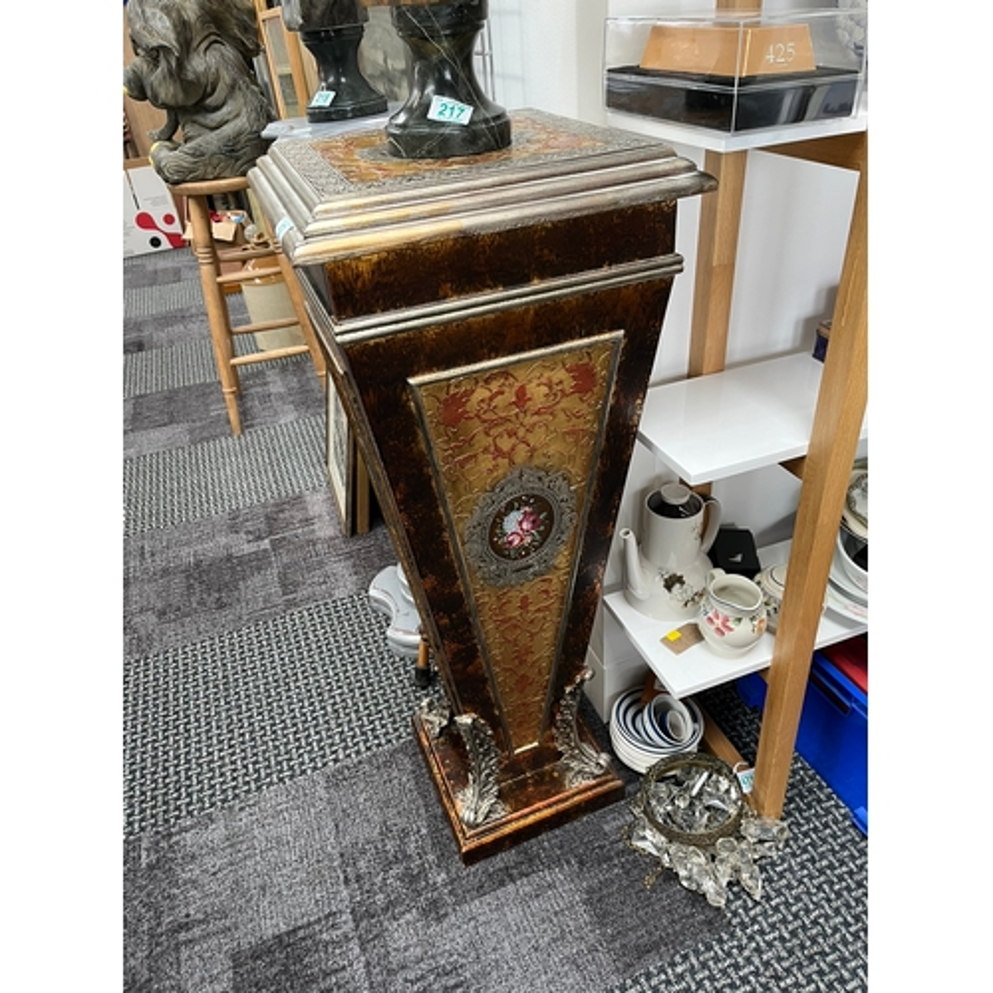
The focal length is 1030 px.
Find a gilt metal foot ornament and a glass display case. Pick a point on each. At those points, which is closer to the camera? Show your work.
Gilt metal foot ornament: pixel (479, 775), depth ≈ 165.1 cm
Glass display case: pixel (737, 68), depth ≈ 116.8 cm
Compare the depths: 116.8 < 165.1
Answer: glass display case
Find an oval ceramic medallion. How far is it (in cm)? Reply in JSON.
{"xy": [521, 527], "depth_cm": 139.1}
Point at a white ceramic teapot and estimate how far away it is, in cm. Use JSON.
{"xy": [670, 553], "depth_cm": 164.1}
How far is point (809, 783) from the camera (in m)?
1.766
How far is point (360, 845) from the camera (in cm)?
172.3
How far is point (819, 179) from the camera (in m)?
1.516
